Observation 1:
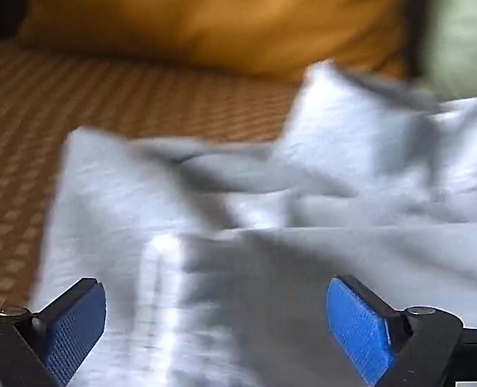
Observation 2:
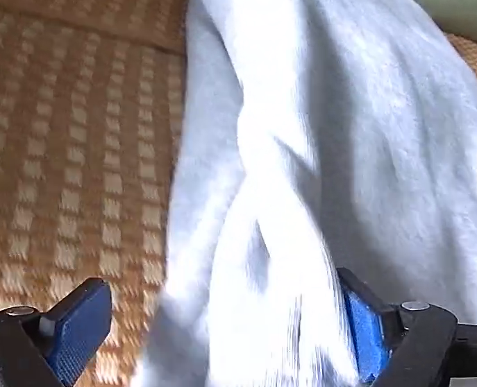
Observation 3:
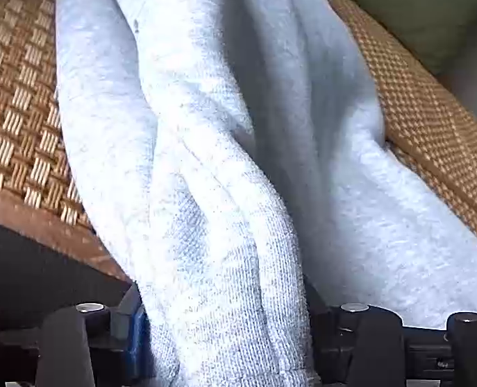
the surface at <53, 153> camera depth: 22.1 cm
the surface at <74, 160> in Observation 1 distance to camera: 30.6 cm
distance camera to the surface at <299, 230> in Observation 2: 15.1 cm
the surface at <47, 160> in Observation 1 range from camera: 34.9 cm
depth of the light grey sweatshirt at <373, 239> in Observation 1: 26.2 cm
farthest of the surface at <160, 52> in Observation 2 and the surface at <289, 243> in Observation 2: The surface at <160, 52> in Observation 2
